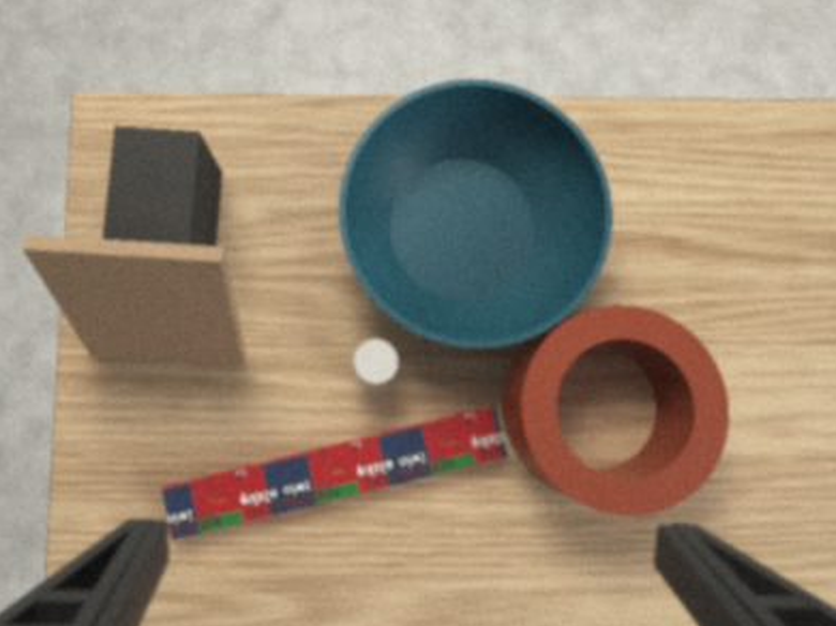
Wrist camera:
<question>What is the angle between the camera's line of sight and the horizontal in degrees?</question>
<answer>around 81 degrees</answer>
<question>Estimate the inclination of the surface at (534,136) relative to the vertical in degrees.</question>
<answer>around 31 degrees</answer>
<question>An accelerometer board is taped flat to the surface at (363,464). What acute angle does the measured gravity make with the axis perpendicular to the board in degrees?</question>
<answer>around 0 degrees</answer>
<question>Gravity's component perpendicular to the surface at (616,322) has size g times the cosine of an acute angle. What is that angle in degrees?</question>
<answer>around 0 degrees</answer>
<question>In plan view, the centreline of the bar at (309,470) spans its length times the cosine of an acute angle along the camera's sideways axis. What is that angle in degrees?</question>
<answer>around 14 degrees</answer>
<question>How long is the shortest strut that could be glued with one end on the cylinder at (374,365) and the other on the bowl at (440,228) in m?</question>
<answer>around 0.014 m</answer>
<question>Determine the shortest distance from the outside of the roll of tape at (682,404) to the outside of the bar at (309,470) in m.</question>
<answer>around 0.004 m</answer>
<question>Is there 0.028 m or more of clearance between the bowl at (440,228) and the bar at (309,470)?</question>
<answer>yes</answer>
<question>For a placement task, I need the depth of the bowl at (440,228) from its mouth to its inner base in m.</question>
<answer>around 0.046 m</answer>
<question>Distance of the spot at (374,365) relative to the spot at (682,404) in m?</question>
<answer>around 0.176 m</answer>
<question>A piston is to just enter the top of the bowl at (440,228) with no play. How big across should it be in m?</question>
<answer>around 0.147 m</answer>
